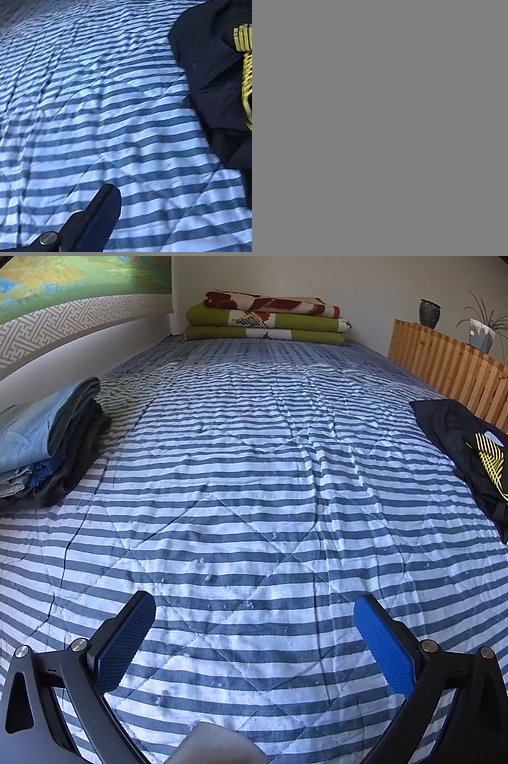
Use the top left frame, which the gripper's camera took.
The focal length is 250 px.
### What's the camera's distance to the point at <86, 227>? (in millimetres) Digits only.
83

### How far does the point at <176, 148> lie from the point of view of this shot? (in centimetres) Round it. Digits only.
25

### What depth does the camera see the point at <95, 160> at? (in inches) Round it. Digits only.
10

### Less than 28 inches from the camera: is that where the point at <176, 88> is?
Yep

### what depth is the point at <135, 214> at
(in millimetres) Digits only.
213

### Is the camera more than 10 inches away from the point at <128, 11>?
Yep

